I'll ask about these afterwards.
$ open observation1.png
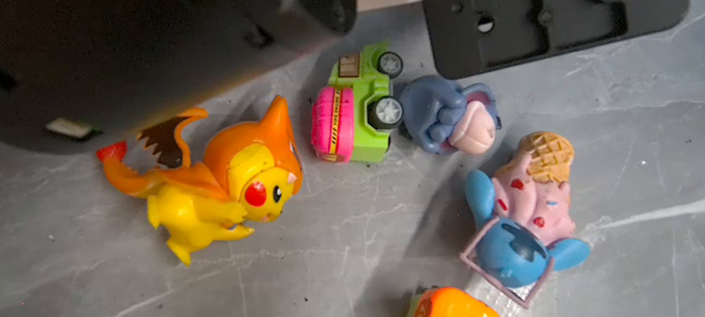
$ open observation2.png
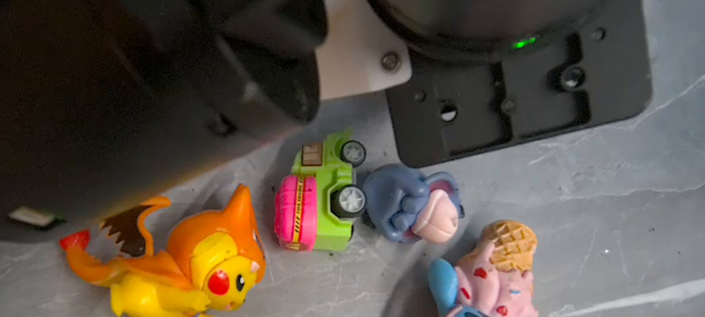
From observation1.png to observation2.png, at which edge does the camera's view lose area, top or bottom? bottom
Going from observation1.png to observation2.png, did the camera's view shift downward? no
